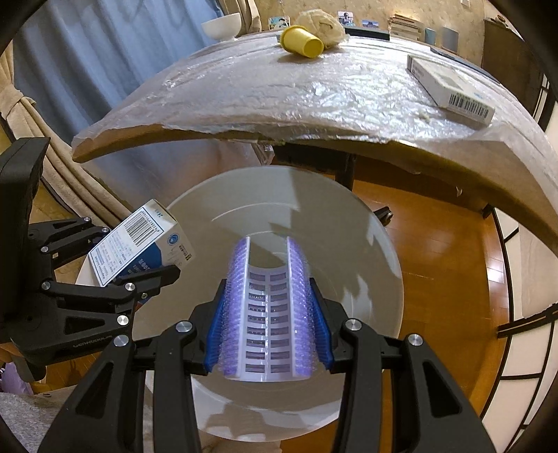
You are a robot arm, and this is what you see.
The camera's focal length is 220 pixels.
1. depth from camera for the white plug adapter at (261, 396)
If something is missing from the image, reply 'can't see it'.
can't see it
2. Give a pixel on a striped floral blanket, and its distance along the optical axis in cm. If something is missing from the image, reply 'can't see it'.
can't see it
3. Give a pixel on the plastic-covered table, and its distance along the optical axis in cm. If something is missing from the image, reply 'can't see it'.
(314, 91), 11.3 centimeters
